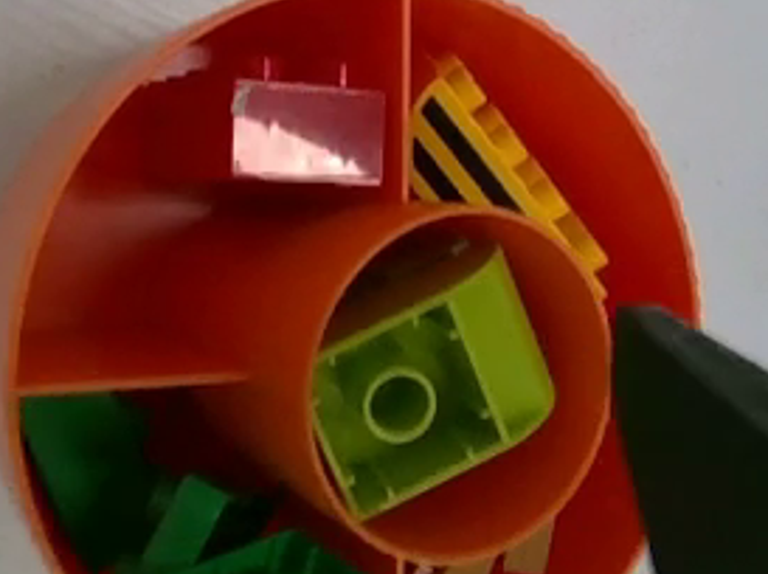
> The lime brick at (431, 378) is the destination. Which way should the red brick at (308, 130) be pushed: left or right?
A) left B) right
B) right
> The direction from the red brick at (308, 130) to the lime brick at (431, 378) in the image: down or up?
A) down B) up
A) down
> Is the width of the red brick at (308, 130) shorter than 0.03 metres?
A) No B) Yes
B) Yes
